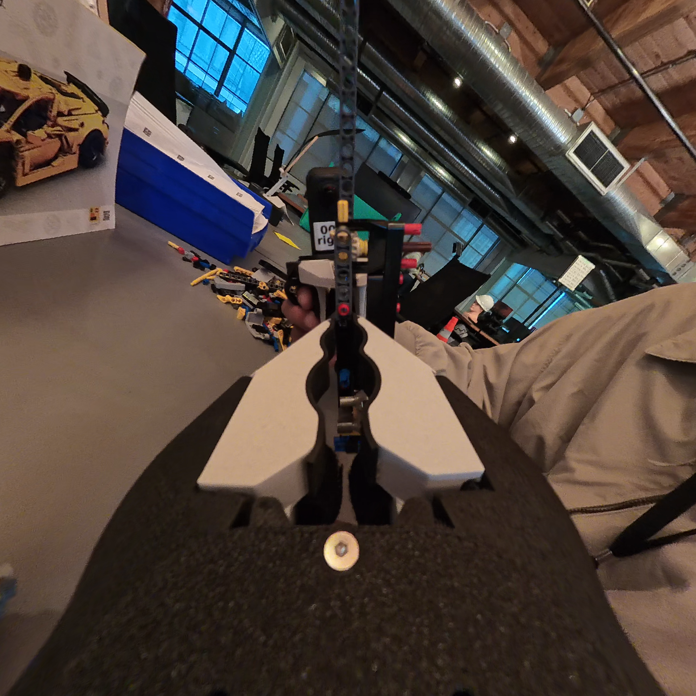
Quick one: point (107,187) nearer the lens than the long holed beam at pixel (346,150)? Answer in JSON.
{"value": false}
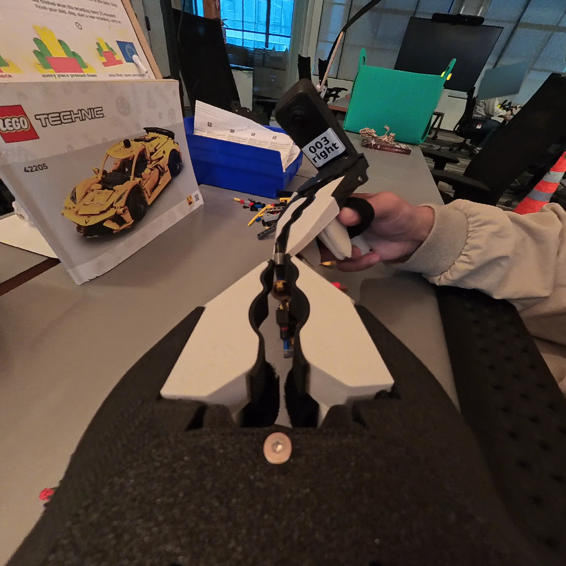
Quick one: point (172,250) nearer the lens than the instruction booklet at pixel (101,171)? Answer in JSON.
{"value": false}
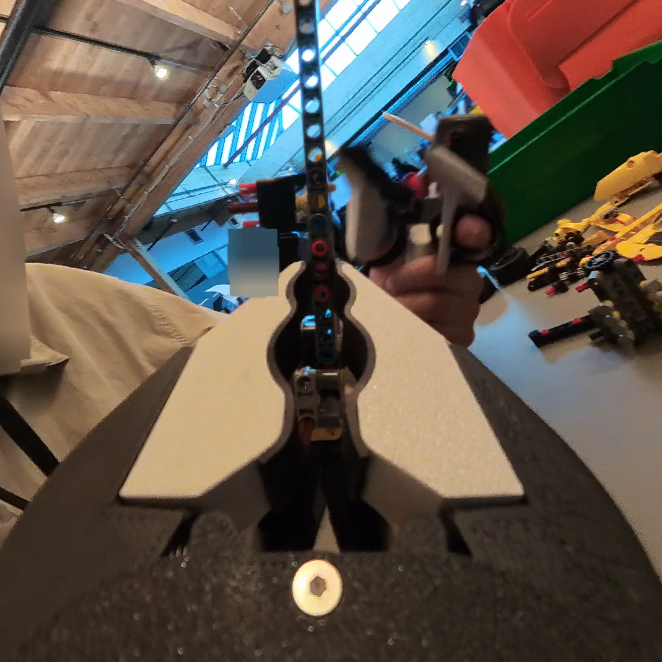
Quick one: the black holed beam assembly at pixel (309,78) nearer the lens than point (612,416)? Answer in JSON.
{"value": true}
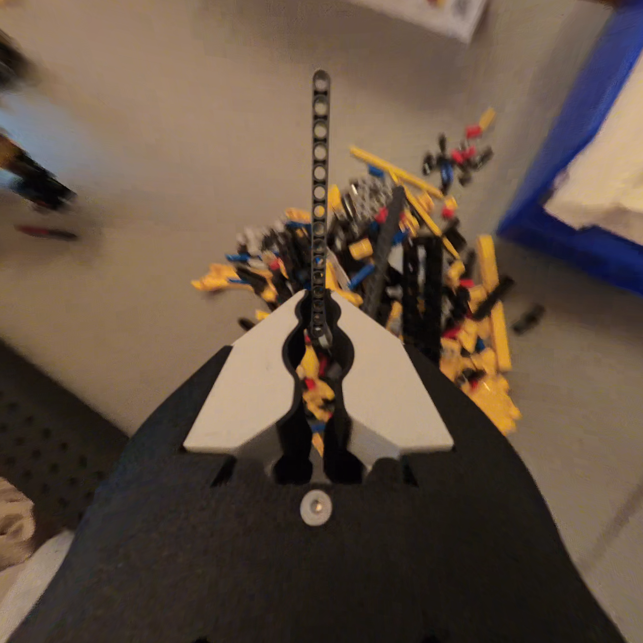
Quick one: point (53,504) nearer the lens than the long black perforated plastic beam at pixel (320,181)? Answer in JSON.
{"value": false}
